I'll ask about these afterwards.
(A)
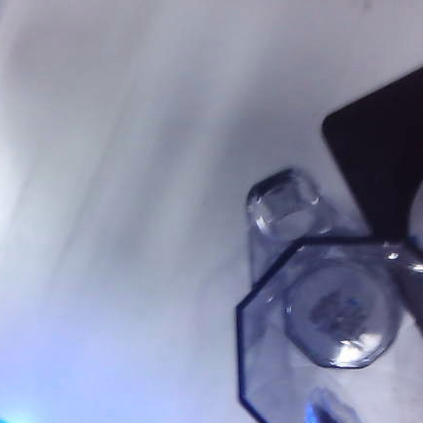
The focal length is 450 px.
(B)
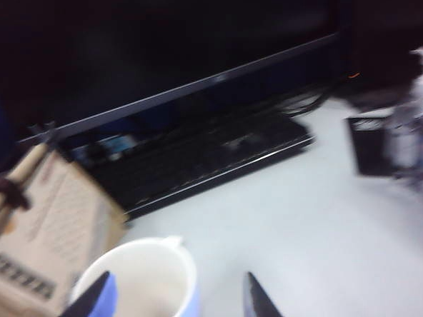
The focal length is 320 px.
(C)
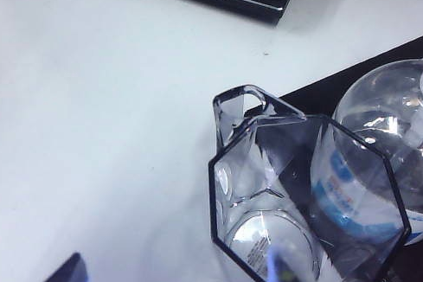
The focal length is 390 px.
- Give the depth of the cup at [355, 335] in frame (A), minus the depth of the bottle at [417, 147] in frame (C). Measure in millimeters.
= 51
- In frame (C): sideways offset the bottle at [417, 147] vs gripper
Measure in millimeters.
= right by 102
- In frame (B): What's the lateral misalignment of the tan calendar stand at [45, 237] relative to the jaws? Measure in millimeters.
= left by 145
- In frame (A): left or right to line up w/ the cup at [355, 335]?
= right
